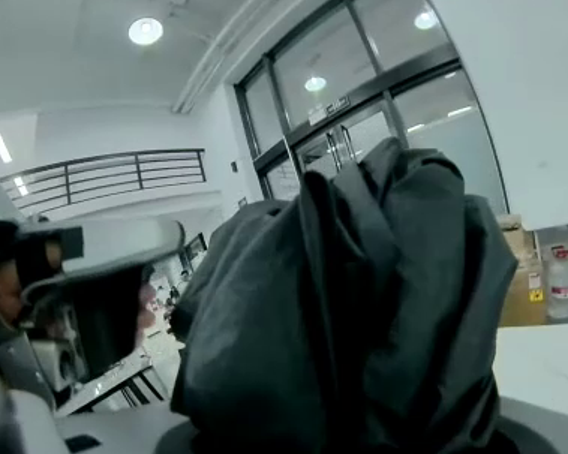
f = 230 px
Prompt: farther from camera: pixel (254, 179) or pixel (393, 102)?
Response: Pixel (254, 179).

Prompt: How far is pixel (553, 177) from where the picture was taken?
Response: 1.10 m.

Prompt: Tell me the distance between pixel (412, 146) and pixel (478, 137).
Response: 0.76 m.

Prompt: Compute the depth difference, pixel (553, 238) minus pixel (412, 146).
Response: -1.44 m.

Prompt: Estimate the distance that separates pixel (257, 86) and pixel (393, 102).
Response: 2.78 m.

